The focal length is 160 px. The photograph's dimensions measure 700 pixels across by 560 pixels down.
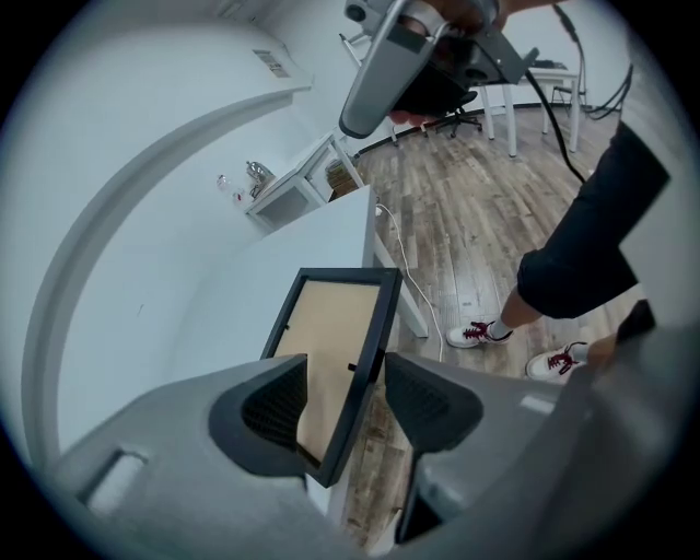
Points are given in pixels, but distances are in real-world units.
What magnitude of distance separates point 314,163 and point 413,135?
2.419 m

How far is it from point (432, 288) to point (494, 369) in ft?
1.629

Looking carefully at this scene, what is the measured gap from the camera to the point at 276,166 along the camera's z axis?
128.8cm

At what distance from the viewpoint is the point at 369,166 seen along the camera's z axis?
2.170m

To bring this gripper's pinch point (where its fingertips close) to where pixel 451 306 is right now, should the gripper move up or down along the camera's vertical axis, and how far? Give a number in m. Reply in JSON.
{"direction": "down", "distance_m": 0.091}

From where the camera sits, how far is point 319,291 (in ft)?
0.519

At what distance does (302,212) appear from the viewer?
1.546m

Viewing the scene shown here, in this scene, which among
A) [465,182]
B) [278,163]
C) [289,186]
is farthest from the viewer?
[278,163]

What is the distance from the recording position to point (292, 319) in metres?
0.158

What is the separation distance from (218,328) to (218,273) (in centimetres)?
35.5

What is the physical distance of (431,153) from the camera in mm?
1567

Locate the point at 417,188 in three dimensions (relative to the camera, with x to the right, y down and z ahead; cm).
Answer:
(61.6, -82.7, 135.8)

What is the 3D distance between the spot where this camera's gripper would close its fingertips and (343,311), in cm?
3.8

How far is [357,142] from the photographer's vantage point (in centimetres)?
247.1

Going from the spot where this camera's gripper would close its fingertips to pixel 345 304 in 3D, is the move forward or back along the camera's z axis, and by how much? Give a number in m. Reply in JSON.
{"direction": "forward", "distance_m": 0.028}

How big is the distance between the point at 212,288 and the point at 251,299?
37.7cm

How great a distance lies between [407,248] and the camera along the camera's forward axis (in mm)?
1075

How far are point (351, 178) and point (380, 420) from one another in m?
2.324

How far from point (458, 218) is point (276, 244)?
3.803 ft

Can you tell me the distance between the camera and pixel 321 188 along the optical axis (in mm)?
1906

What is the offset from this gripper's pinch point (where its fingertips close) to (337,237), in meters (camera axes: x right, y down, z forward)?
(-0.025, -0.106, 0.103)

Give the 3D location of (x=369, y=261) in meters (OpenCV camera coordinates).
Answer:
(0.021, -0.018, 0.185)

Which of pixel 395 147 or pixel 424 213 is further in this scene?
pixel 395 147

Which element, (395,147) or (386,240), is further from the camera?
(395,147)

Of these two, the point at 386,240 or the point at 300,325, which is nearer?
the point at 300,325

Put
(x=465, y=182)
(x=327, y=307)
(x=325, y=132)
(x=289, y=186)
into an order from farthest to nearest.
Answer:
1. (x=325, y=132)
2. (x=465, y=182)
3. (x=289, y=186)
4. (x=327, y=307)

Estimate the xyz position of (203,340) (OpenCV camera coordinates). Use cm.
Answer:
(-34.6, 14.8, 30.1)
